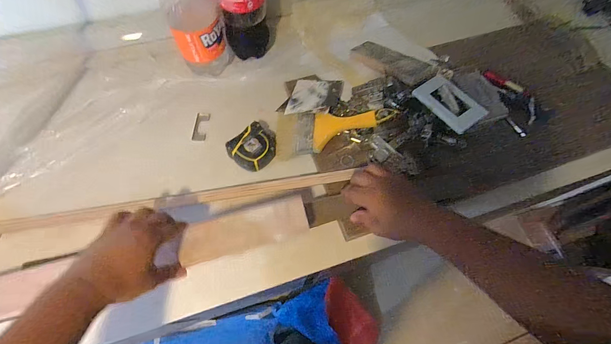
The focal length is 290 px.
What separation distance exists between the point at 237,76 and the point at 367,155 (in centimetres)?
33.3

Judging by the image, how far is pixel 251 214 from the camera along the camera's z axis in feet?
1.405

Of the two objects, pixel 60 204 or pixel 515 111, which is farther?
pixel 515 111

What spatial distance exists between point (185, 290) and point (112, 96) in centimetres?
41.6

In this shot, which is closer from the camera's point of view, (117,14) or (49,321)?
(49,321)

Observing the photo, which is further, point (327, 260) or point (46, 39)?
point (46, 39)

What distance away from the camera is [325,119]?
1.675ft

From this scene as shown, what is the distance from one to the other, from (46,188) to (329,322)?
3.273 ft

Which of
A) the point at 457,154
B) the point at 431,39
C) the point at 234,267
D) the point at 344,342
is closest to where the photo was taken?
the point at 234,267

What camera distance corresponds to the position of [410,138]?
540 millimetres

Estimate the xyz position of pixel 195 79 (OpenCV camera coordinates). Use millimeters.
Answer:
(-234, -196, 606)

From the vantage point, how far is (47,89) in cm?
57.5

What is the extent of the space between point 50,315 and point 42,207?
314mm

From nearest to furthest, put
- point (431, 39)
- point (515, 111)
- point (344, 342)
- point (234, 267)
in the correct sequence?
point (234, 267) → point (515, 111) → point (431, 39) → point (344, 342)

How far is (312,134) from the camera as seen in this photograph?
1.704 feet

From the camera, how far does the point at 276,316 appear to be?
1165 millimetres

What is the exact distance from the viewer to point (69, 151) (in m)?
0.528

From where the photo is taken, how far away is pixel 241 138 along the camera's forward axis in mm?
518

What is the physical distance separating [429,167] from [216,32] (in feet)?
1.552

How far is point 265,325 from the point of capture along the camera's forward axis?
1.169 metres

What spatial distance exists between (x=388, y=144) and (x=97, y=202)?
0.538m

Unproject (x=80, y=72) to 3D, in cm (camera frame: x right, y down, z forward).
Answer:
(-48.1, -21.2, 61.1)

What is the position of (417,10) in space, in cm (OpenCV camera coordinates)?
(28.4, -40.9, 72.1)
